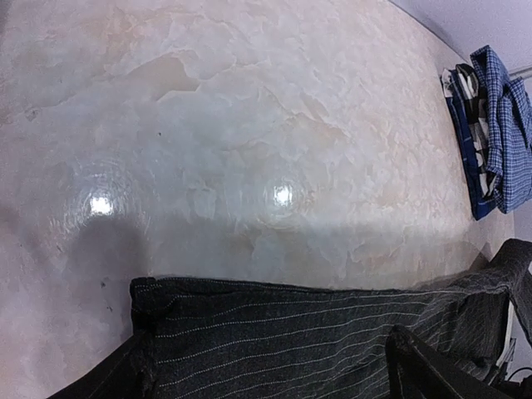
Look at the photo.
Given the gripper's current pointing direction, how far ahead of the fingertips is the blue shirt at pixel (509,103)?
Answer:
26.0 cm
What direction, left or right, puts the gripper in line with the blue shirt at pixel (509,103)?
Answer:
right
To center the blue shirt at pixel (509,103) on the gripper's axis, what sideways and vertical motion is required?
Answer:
33.7 cm right / 7.8 cm up
